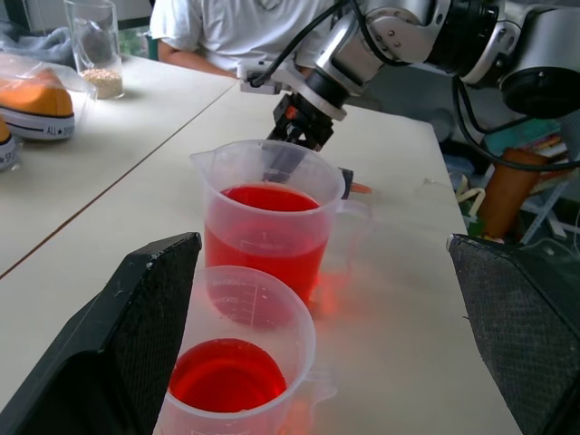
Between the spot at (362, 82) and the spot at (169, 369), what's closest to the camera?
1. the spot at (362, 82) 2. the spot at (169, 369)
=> 2.
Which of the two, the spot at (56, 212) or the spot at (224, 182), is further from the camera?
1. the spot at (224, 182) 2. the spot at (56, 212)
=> 2.
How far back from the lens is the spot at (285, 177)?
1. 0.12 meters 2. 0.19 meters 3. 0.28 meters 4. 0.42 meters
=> 3.
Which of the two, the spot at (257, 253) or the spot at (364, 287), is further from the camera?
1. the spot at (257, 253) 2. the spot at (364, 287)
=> 2.
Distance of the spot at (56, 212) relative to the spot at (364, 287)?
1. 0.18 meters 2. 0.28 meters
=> 2.
